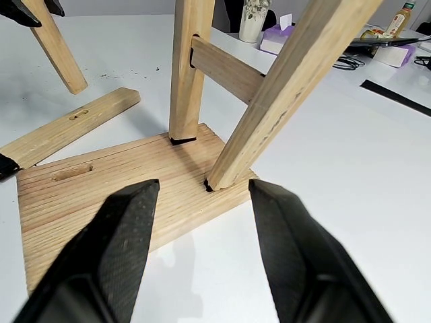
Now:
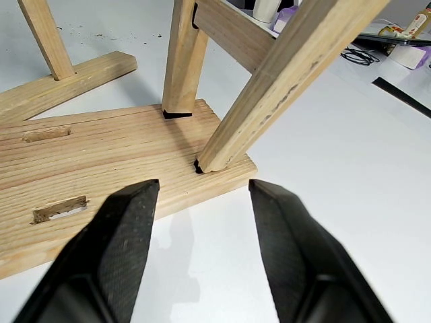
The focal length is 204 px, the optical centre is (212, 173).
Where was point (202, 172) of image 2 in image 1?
[212, 190]
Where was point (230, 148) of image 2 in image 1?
[235, 167]
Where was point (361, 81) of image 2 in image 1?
[351, 85]
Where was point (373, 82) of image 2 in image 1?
[361, 85]
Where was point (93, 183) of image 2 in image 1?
hidden
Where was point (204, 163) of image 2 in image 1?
[213, 182]
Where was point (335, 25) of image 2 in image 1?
[310, 65]
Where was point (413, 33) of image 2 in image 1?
[394, 32]
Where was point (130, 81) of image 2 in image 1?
[136, 113]
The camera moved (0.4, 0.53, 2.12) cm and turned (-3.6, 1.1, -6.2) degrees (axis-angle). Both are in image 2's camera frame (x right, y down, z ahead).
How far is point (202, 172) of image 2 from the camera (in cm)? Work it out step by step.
Match in image 1: (212, 190)
Lens distortion: small
Corrected for the turn = (212, 190) rotated by (3.6, -1.1, 6.2) degrees = (207, 177)
Shift in x = 207 − 202 = 5 px, too small to triangulate
Depth ≈ 19.2 cm
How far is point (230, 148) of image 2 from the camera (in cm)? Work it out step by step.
Match in image 1: (235, 167)
Lens distortion: small
Corrected for the turn = (235, 167) rotated by (3.6, -1.1, 6.2) degrees = (232, 156)
Shift in y = 156 − 148 = 8 px, too small to triangulate
Depth ≈ 16.4 cm
